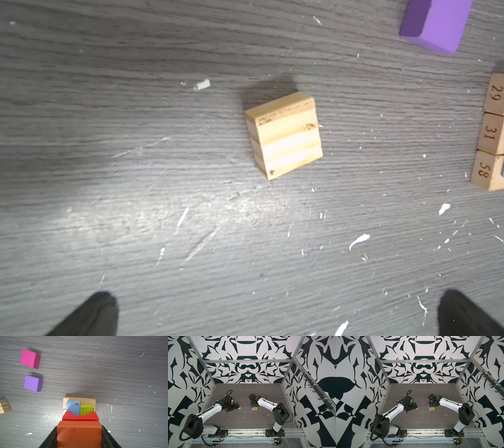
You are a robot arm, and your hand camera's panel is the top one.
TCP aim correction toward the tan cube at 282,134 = 0.2 in right and 0.7 in up.
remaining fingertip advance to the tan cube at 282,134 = 2.7 in.
